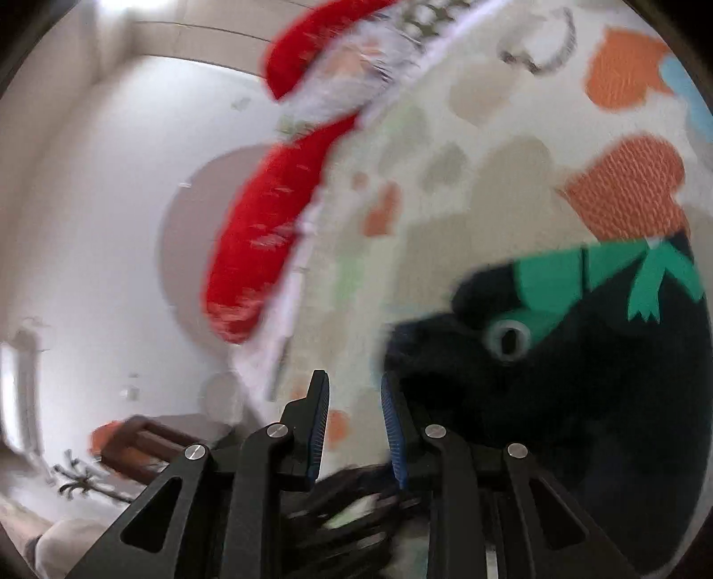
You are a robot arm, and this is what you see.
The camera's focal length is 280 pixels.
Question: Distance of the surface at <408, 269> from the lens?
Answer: Roughly 25.0 centimetres.

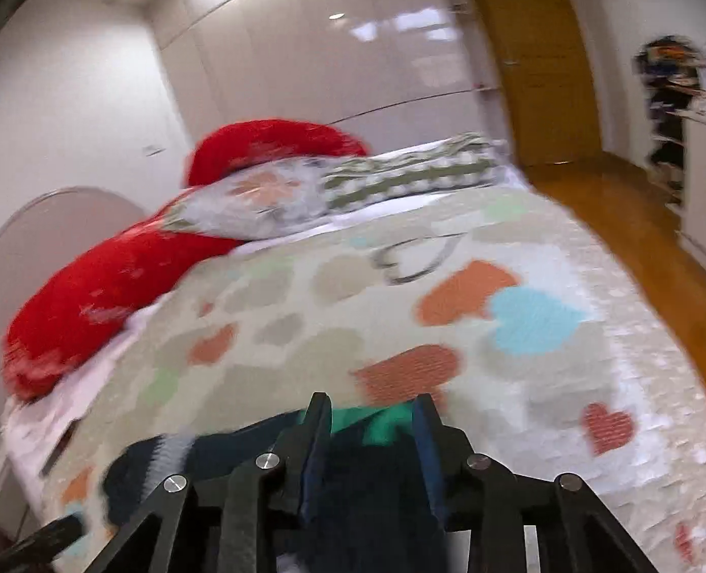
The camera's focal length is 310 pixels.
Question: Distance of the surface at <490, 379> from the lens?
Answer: Roughly 21.8 centimetres.

